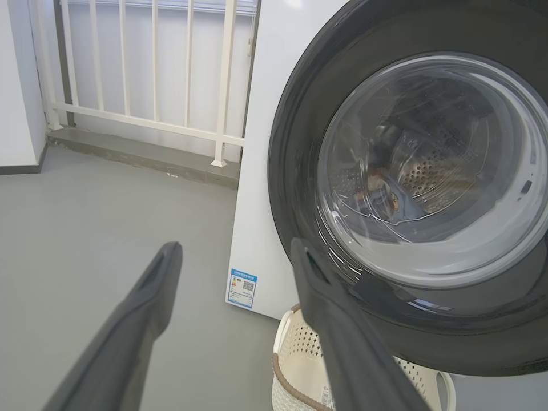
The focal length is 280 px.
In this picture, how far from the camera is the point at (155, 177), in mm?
1328 millimeters
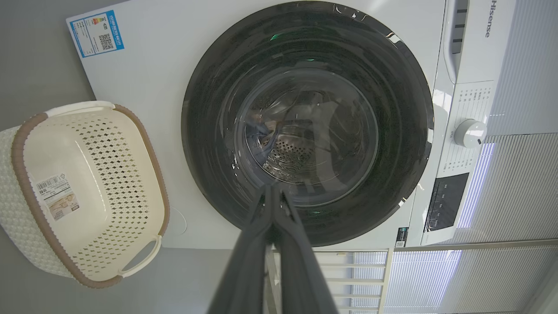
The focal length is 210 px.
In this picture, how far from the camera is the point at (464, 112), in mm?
382 millimeters
